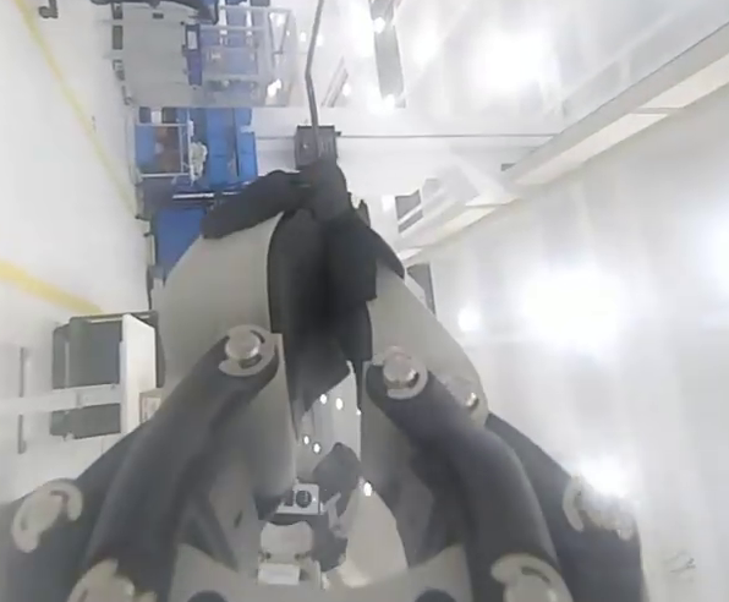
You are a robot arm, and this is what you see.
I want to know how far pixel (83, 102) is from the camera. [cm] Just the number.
373.3

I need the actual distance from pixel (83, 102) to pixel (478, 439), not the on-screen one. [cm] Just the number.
445.9

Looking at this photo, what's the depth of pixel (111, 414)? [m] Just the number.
3.001

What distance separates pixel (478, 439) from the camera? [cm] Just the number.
8.6

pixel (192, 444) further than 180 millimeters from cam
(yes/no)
No.

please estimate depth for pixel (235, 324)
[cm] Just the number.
10.9

